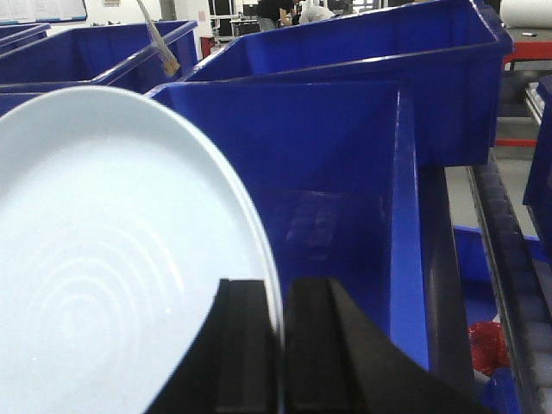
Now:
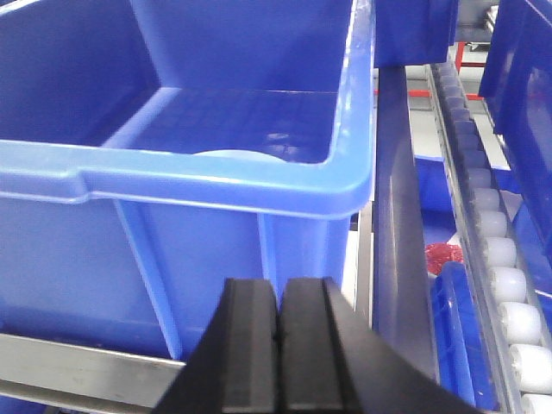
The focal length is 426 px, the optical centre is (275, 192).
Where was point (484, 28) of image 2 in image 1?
[522, 103]
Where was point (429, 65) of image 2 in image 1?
[469, 165]
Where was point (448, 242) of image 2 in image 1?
[494, 320]
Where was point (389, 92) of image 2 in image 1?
[430, 198]
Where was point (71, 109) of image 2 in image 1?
hidden
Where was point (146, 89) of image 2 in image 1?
hidden
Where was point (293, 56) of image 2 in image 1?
[332, 161]
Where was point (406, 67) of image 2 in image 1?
[446, 166]
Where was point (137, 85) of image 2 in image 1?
hidden
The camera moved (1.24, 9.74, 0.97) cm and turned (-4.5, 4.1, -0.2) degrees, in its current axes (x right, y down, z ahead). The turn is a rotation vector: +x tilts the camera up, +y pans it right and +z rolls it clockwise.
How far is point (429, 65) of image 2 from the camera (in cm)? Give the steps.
Match in image 1: (469, 165)
Lens distortion: small
With the camera's turn undone = (469, 165) rotated by (4.5, -4.1, 0.2) degrees = (435, 133)
Shift in y = 133 - 65 = 68 px
Pixels from centre = 133 - 192 = -59 px
Depth = (focal length * move down - pixels from centre * move ahead) / shift = (426 * 9.74 - (-59) * 0.97) / 68 = (4149.24 - (-57.23)) / 68 = 4206.47 / 68 = 61.9 cm
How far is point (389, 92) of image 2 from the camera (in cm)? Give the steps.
Match in image 1: (430, 198)
Lens distortion: small
With the camera's turn undone = (430, 198) rotated by (4.5, -4.1, 0.2) degrees = (397, 165)
Shift in y = 165 - 92 = 73 px
Pixels from centre = 165 - 192 = -27 px
Depth = (focal length * move down - pixels from centre * move ahead) / shift = (426 * 9.74 - (-27) * 0.97) / 73 = (4149.24 - (-26.19)) / 73 = 4175.43 / 73 = 57.2 cm
